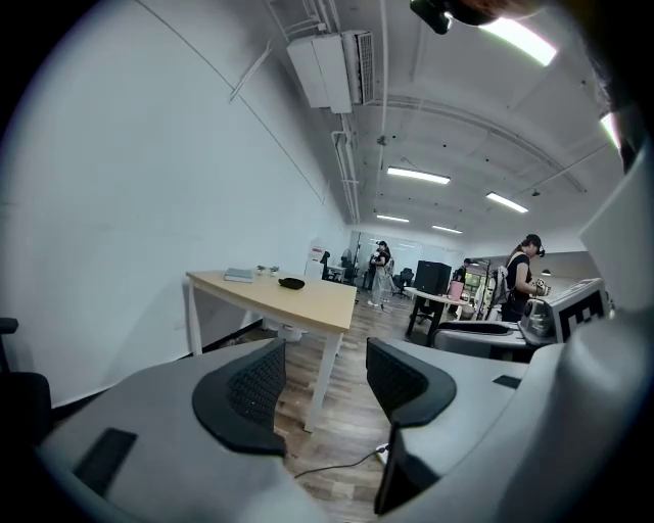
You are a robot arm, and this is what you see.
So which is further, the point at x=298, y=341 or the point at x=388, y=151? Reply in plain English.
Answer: the point at x=388, y=151
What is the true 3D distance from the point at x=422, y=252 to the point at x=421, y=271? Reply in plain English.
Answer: About 3.18 metres, straight-line.
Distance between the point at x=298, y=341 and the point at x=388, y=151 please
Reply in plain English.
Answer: My estimate is 4.21 metres.
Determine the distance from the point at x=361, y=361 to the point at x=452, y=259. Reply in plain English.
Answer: Best guess: 5.27 metres.
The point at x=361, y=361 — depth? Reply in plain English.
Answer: Somewhere near 1.48 metres.
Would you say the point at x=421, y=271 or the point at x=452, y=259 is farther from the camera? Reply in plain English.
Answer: That's the point at x=452, y=259.
